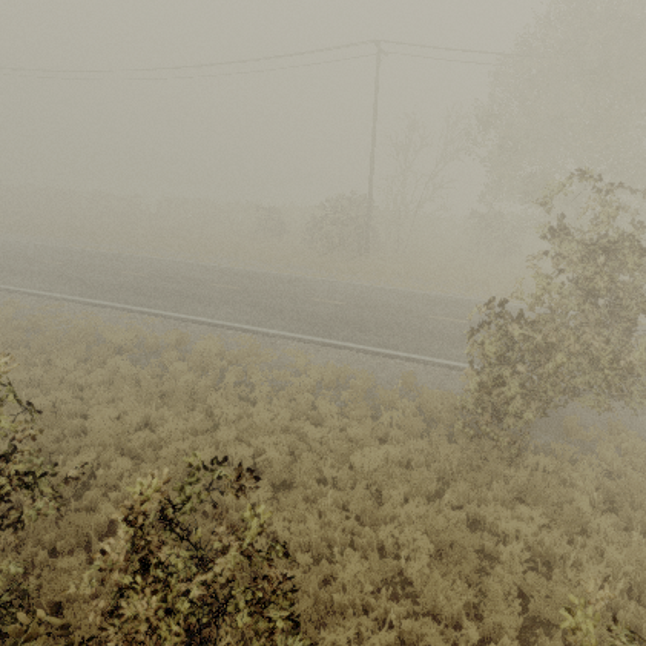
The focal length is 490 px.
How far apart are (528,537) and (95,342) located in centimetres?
1404

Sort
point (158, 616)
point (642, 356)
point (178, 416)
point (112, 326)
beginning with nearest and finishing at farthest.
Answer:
1. point (158, 616)
2. point (642, 356)
3. point (178, 416)
4. point (112, 326)

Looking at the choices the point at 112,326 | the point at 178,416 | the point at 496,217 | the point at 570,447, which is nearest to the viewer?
the point at 570,447

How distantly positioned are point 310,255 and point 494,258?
462 inches

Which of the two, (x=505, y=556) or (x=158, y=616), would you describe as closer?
(x=158, y=616)

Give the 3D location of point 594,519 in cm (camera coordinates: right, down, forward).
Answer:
(513, 365, 930)

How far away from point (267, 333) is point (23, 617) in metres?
14.4

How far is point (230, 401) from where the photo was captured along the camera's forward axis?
13.3 meters

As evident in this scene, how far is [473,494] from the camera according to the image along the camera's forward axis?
9.77 m

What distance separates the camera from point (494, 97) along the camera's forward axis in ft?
80.4

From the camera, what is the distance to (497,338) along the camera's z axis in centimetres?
975

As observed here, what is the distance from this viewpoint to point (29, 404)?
16.6 feet

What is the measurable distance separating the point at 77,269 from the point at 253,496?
752 inches

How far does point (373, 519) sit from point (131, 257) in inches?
890

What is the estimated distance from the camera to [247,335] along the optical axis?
1758 centimetres

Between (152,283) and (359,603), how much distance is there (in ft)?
58.9

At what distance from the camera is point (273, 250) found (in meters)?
29.6

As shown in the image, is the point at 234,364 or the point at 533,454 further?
the point at 234,364

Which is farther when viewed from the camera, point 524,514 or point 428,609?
point 524,514

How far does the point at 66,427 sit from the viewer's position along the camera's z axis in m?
12.0

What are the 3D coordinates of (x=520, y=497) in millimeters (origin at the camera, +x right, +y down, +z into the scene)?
(4062, 3521, 10160)

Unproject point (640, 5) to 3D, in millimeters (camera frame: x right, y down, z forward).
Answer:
(14161, -14156, 19508)
